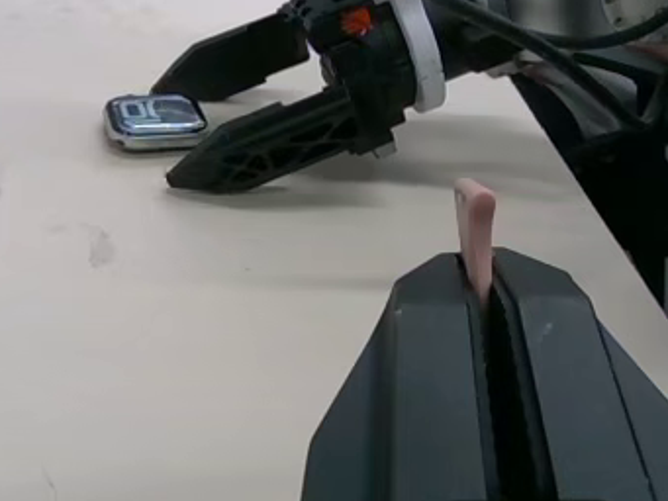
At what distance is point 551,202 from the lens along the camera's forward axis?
343mm

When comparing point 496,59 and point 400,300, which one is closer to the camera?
point 400,300

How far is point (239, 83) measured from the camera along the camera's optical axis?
36.4cm

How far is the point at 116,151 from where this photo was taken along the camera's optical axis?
0.33 meters

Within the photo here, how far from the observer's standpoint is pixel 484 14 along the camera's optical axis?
0.28 m

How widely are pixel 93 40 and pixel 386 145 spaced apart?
0.630 feet

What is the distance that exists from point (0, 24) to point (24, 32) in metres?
0.01

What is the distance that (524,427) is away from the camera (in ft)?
0.22

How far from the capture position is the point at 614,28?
12.77 inches

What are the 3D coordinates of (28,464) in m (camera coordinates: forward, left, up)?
(0.203, 0.076, -0.053)

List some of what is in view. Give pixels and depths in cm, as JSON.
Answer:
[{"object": "pink strap", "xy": [471, 233], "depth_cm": 8.4}]

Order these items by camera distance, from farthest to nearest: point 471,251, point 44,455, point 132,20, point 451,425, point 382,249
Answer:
1. point 132,20
2. point 382,249
3. point 44,455
4. point 471,251
5. point 451,425

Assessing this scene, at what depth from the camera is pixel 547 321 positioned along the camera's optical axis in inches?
2.90

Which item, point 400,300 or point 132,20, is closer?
point 400,300

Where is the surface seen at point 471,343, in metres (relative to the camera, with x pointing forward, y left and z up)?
(0.072, -0.013, -0.009)

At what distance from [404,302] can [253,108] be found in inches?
12.13

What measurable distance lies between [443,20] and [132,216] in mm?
146

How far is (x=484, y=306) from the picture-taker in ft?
0.27
